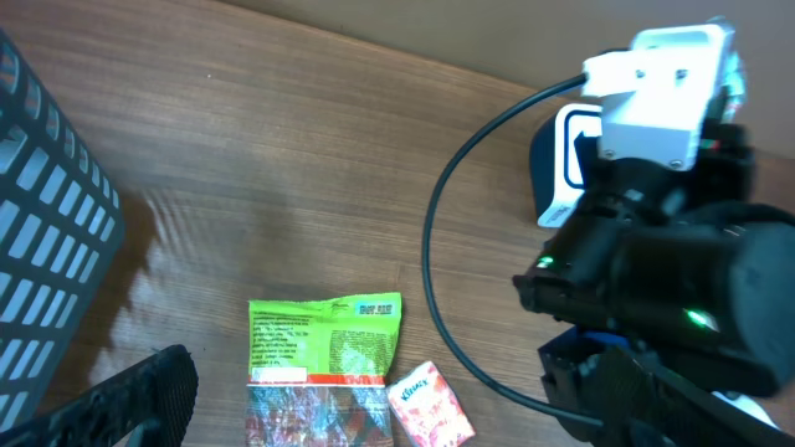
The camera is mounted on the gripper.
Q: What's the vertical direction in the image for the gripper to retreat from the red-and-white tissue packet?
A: up
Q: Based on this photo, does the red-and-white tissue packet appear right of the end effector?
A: yes
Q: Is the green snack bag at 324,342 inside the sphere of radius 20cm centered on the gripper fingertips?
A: no
